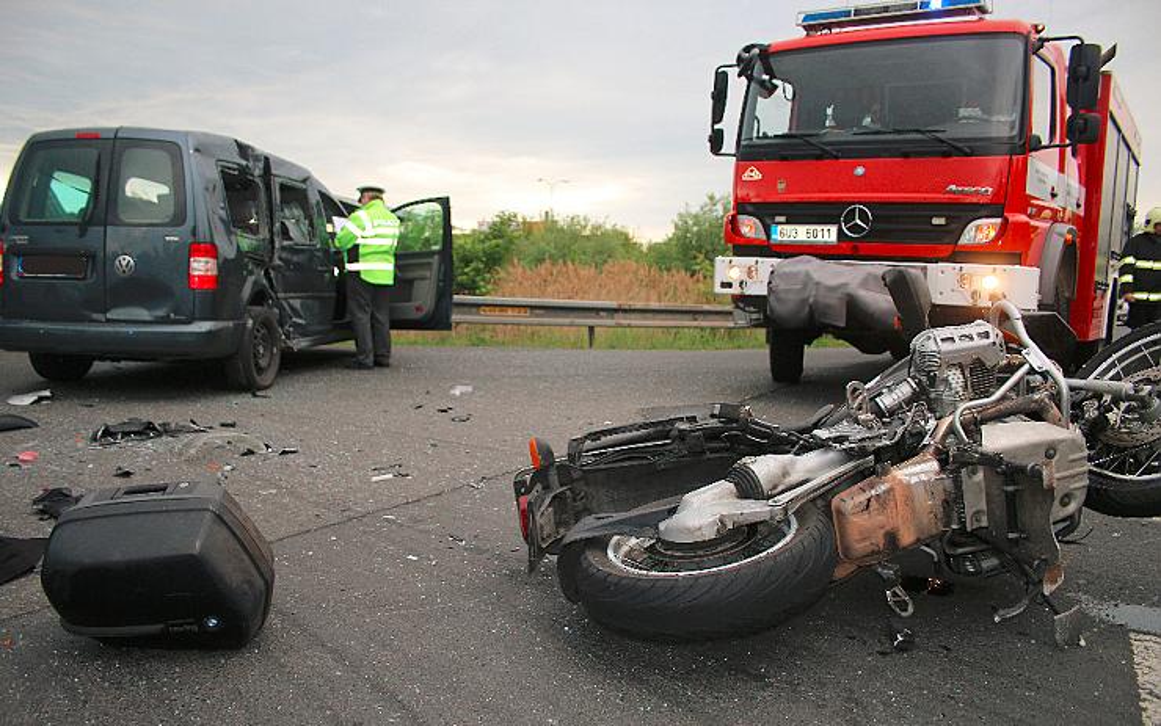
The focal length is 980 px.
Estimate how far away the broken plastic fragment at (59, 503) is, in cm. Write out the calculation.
Edges: (36, 514), (70, 488)
Real span ≈ 19.5 cm
Span in the image = √((70 - 36)² + (514 - 488)²) = 43 px
Depth = focal length × real span / span in the image = 980 × 19.5 / 43 = 444.4 cm
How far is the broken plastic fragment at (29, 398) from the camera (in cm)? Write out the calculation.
Edges: (6, 403), (53, 394)
Real span ≈ 34.5 cm
Span in the image = √((53 - 6)² + (403 - 394)²) = 48 px
Depth = focal length × real span / span in the image = 980 × 34.5 / 48 = 704.4 cm
